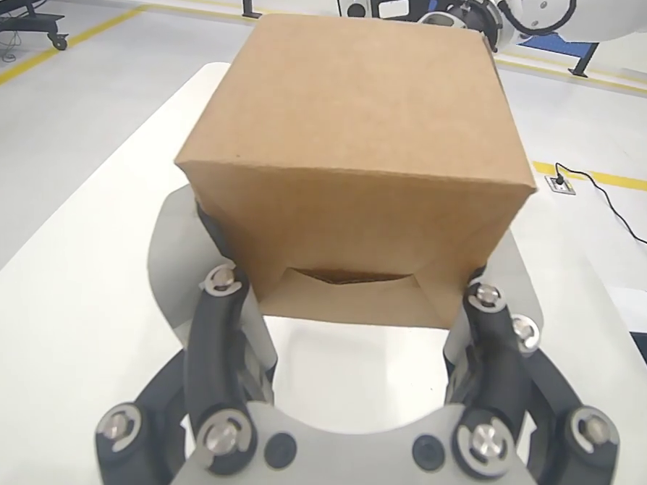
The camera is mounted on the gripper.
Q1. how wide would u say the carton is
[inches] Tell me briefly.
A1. I'd put it at 3 inches.

